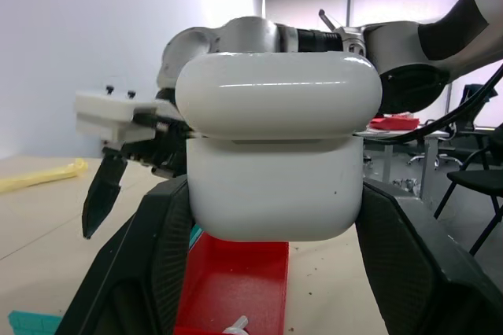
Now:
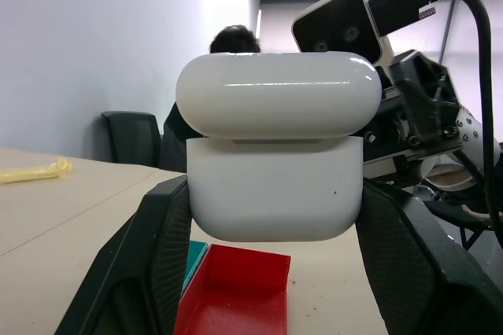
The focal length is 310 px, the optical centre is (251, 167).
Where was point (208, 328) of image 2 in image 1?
[212, 290]
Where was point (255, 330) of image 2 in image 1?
[256, 290]
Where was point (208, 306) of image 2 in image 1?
[212, 272]
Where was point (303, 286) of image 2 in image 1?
[306, 251]
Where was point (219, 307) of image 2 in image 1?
[222, 272]
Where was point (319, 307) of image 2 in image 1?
[320, 268]
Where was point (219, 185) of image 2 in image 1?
moved
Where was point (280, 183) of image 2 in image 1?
moved
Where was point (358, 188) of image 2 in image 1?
on the gripper
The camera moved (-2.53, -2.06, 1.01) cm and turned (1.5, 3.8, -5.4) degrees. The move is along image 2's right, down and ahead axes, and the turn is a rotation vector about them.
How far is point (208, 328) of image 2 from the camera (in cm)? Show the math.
Match in image 1: (212, 290)
Lens distortion: small
Without the rotation = (212, 290) rotated by (-1.5, -3.8, 5.4) degrees = (178, 296)
Shift in y = 296 - 328 = -32 px
Pixels from centre = 296 - 167 = 129 px
Depth = (focal length × move down - pixels from centre × move ahead) / shift = (310 × (-2.06) - 129 × 1.01) / (-32) = (-638.6 - 130.29) / (-32) = -768.89 / (-32) = 24.0 cm
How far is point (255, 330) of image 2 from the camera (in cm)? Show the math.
Match in image 1: (256, 290)
Lens distortion: small
Without the rotation = (256, 290) rotated by (-1.5, -3.8, 5.4) degrees = (223, 299)
Shift in x = 223 - 255 = -32 px
Pixels from centre = 223 - 251 = -28 px
Depth = (focal length × move right - pixels from centre × move ahead) / shift = (310 × (-2.53) - (-28) × 1.01) / (-32) = (-784.3 - (-28.28)) / (-32) = -756.02 / (-32) = 23.6 cm
